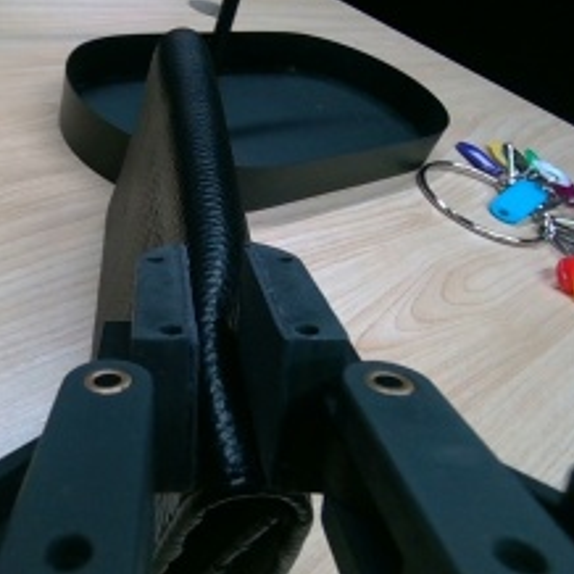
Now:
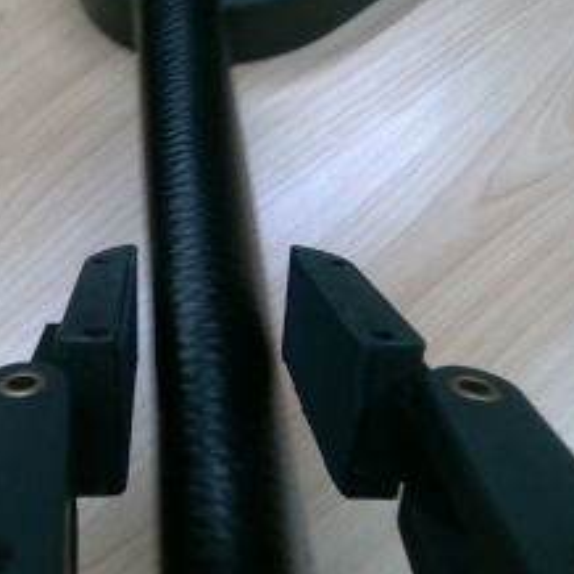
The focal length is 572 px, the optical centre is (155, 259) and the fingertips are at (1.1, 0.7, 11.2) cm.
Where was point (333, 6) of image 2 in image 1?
[262, 192]
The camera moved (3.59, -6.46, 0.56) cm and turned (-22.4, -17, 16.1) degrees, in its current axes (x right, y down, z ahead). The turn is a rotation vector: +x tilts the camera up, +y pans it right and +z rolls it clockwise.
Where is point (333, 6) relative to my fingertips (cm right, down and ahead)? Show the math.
Match in image 1: (262, 192)
Lens distortion: small
Corrected for the turn = (262, 192) rotated by (22.4, 17, -16.1) degrees = (420, -147)
Disparity in y = -147 - 6 = -153 px
Pixels from centre = -147 - 259 = -406 px
Depth = (focal length * move down - pixels from centre * move ahead) / disparity = (572 * (-6.46) - (-406) * 0.56) / (-153) = (-3695.12 - (-227.36)) / (-153) = -3467.76 / (-153) = 22.7 cm
Right of the camera = (x - centre x) * depth / focal length = (333 - 155) * 22.7 / 572 = 7.1 cm
Down from the camera = (y - centre y) * depth / focal length = (6 - 259) * 22.7 / 572 = -10.0 cm
Offset = (right, down, depth) - fingertips = (7.1, -10.0, 22.7) - (1.1, 0.7, 11.2) = (6.0, -10.7, 11.5) cm
If I closed now, would that point be between the fingertips? no
